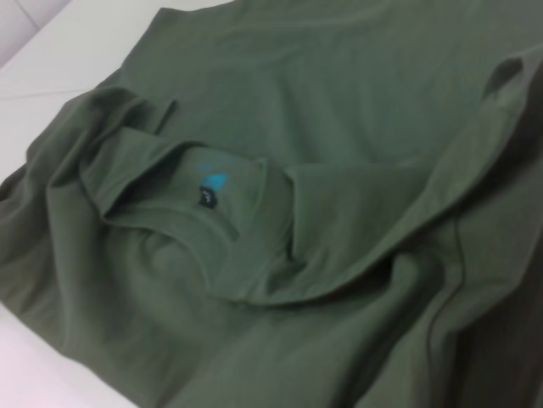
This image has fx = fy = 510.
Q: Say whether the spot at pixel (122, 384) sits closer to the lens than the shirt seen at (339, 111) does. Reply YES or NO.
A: YES
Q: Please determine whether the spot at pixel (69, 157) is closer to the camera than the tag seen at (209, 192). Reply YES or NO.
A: NO
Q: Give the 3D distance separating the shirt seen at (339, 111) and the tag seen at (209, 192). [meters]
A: Roughly 0.111 m
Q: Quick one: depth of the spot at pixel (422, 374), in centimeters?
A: Roughly 21.4 cm
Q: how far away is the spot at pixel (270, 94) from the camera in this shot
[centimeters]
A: Roughly 42.6 cm
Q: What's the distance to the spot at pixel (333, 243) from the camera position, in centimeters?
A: Roughly 28.9 cm
